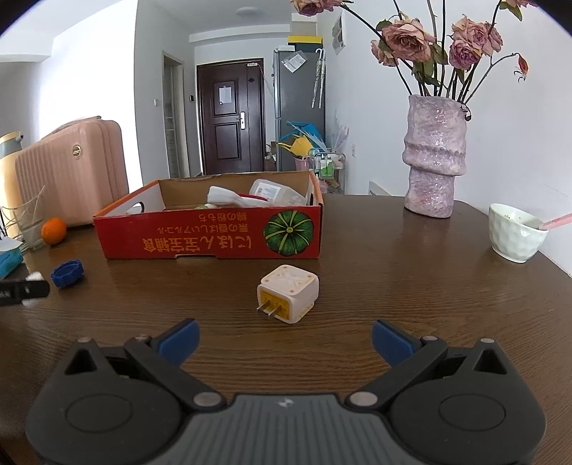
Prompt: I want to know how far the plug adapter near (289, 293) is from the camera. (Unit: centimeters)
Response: Somewhere near 21 cm.

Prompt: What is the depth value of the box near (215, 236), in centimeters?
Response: It's about 31 cm away.

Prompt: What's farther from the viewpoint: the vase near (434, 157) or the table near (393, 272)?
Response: The vase is the farther one.

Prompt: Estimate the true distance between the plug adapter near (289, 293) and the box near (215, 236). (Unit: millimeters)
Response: Straight line: 143 mm.

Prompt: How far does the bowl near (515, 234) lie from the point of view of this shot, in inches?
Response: I'd estimate 11 in.

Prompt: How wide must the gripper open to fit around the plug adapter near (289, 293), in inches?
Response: Something like 2 in.

